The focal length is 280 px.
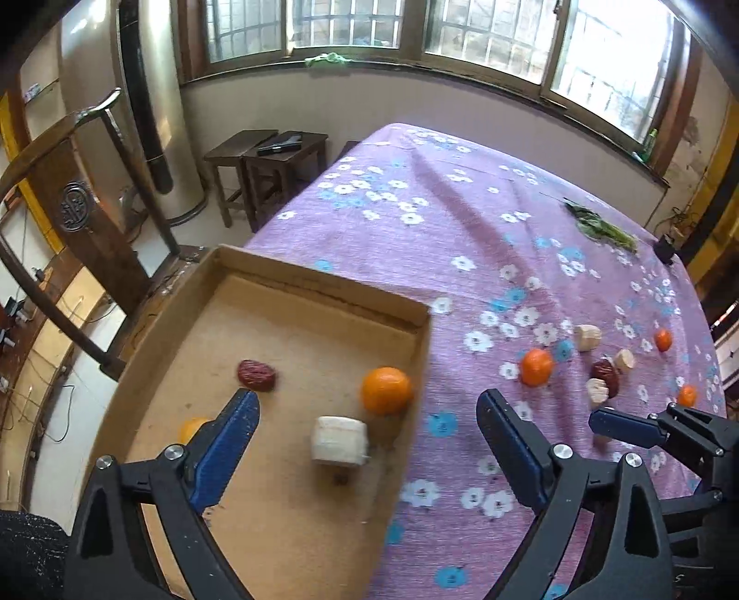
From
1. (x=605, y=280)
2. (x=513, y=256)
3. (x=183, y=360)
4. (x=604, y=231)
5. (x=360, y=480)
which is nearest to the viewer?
(x=360, y=480)

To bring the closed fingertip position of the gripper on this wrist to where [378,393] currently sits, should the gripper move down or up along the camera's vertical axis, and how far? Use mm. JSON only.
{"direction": "down", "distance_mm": 21}

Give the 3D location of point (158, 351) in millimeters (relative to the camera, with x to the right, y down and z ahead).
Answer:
(-172, 33, 184)

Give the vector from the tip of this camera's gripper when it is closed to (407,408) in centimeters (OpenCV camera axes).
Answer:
(2.8, 3.6, 6.6)

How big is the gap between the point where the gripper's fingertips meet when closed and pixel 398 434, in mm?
88

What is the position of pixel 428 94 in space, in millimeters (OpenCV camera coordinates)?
(258, -928, 937)

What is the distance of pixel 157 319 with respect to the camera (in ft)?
0.592

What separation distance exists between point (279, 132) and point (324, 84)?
392 mm

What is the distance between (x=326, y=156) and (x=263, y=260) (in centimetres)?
134.3

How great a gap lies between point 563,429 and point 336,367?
8.28 inches

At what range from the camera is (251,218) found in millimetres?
1357

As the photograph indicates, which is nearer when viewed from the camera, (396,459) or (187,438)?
(187,438)

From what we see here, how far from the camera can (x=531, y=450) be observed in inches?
2.70

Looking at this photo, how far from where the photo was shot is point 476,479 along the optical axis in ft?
0.590

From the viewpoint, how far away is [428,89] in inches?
36.04

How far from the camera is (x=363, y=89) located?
0.992 meters

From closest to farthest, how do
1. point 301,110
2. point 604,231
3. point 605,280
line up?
point 605,280 < point 604,231 < point 301,110

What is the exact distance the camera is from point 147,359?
173 mm

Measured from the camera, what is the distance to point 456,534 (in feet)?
0.504

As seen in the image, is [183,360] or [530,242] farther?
[530,242]

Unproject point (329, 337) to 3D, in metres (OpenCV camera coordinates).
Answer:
(-0.033, 0.022, 0.238)

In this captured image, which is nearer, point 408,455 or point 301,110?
point 408,455

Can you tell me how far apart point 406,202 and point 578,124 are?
1127 millimetres

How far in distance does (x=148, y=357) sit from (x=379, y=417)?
19.0 cm

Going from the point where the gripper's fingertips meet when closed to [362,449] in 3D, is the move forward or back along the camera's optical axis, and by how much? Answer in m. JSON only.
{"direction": "forward", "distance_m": 0.034}

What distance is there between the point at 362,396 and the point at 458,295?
14.9 centimetres

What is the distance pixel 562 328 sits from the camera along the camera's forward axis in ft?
0.750
